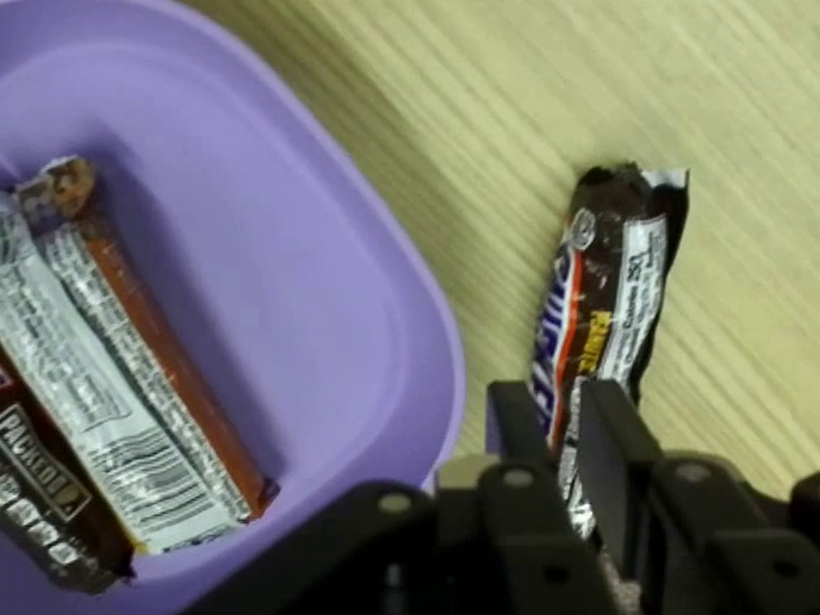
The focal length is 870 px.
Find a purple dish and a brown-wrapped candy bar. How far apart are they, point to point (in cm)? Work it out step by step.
Purple dish: pixel (72, 64), depth: about 23.9 cm
Brown-wrapped candy bar: pixel (61, 202), depth: about 23.4 cm
Offset across the image: about 3.9 cm
Depth offset = 23.9 - 23.4 = 0.5 cm
Straight-line distance = sqrt(offset across the image^2 + depth offset^2) = sqrt(3.9^2 + 0.5^2) = 3.9 cm
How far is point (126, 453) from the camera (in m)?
0.250
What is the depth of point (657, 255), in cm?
24.2
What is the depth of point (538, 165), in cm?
26.0
